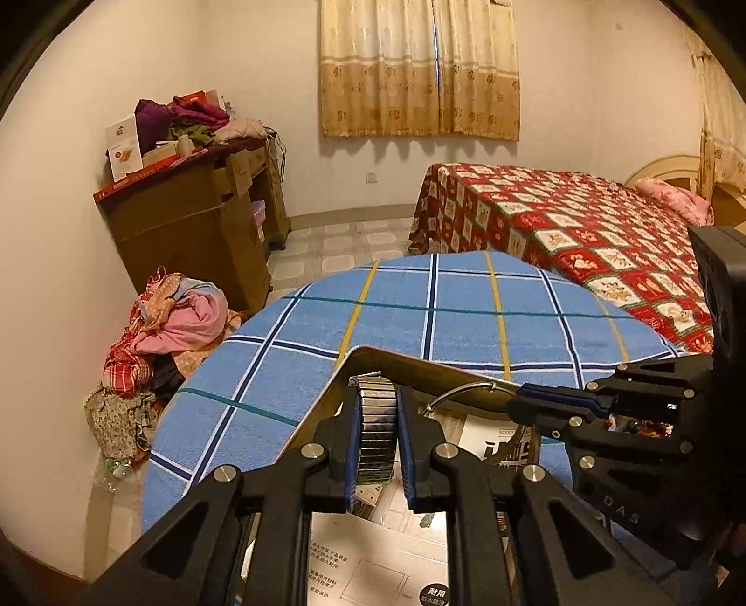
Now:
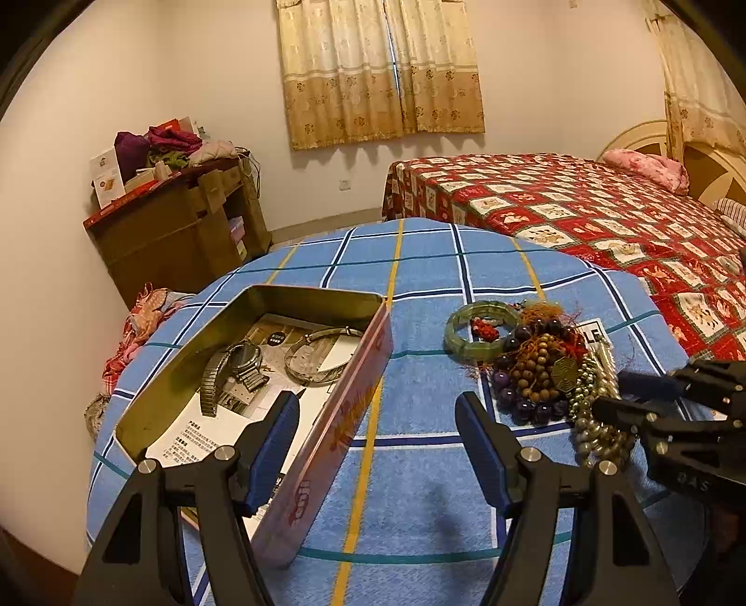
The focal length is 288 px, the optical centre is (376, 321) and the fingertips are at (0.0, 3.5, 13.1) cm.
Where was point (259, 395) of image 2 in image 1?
[386, 494]
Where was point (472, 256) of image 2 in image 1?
[571, 319]
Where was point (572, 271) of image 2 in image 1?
[653, 348]
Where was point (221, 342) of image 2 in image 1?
[326, 417]
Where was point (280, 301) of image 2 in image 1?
[408, 373]
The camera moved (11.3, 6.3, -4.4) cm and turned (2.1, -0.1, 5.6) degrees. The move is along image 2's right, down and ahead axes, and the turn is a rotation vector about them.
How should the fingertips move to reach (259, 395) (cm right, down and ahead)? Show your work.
Same point in image 1: (386, 494)
Lens distortion: too large to triangulate
Depth by eye ≈ 21.0 cm
Right of the camera ≈ -9.2 cm
Down from the camera ≈ 5.9 cm
From the fingertips = (right, down, depth) - fingertips = (-9.2, 5.9, 21.0) - (0.0, 3.5, 13.1) = (-9.2, 2.4, 7.9) cm
Would the fingertips close on that exact spot? no
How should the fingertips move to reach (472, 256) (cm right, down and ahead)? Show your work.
Same point in image 1: (571, 319)
Lens distortion: too large to triangulate
Depth by eye ≈ 32.3 cm
Right of the camera ≈ 11.5 cm
Down from the camera ≈ -7.7 cm
From the fingertips = (right, down, depth) - fingertips = (11.5, -7.7, 32.3) - (0.0, 3.5, 13.1) = (11.5, -11.2, 19.2) cm
Would the fingertips close on that exact spot? no
